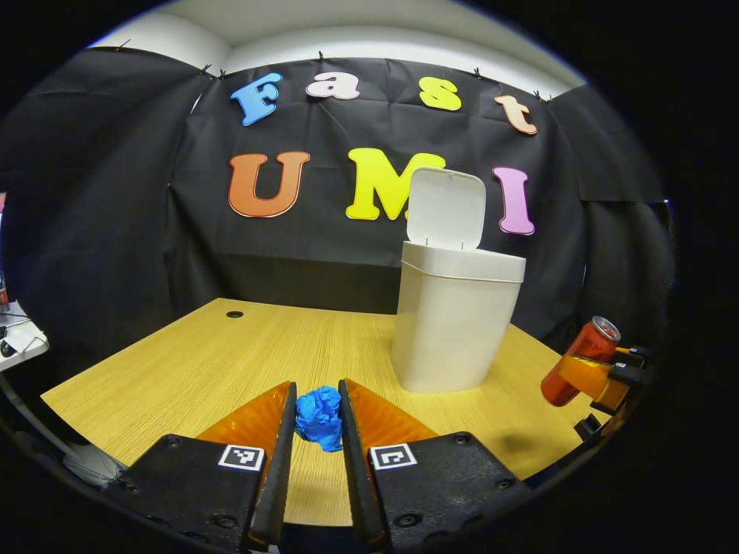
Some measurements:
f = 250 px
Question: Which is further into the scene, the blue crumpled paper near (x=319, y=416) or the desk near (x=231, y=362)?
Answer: Looking at the blue crumpled paper near (x=319, y=416) and the desk near (x=231, y=362), the one further back is the desk.

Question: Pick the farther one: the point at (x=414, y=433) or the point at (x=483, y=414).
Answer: As for the point at (x=414, y=433) and the point at (x=483, y=414), the farther away is the point at (x=483, y=414).

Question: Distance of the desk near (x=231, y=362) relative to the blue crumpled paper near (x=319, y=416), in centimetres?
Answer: In the real scene, the blue crumpled paper near (x=319, y=416) and the desk near (x=231, y=362) are separated by 41.0 cm, point to point.

